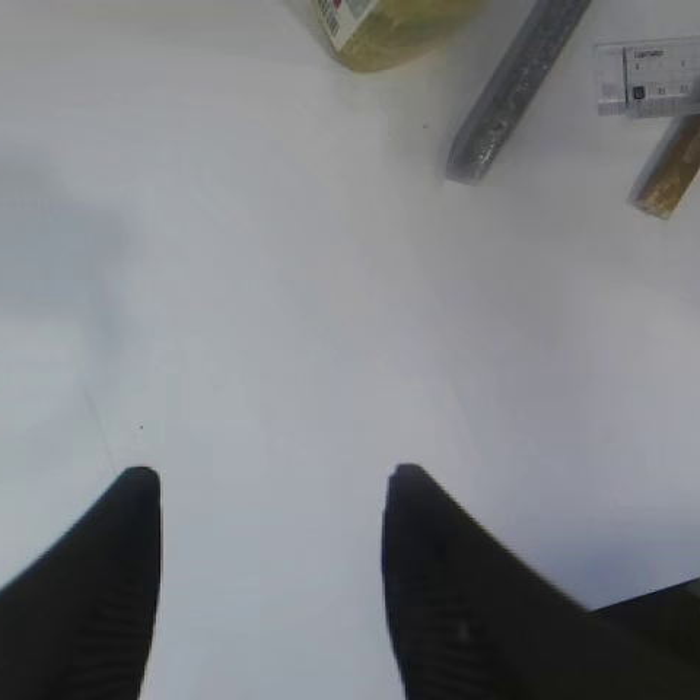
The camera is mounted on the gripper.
[request] What is the up/down distance the TCP must travel in the tool frame to align with the gold glue at <684, 159>?
[reply] Up 0.03 m
[request] Find: distance between gripper tips and the grey glue at <522, 88>.
[reply] 0.25 m
[request] Going 0.5 m along the direction the fingers point: short of the gold glue at <684, 159> still?
[reply] No
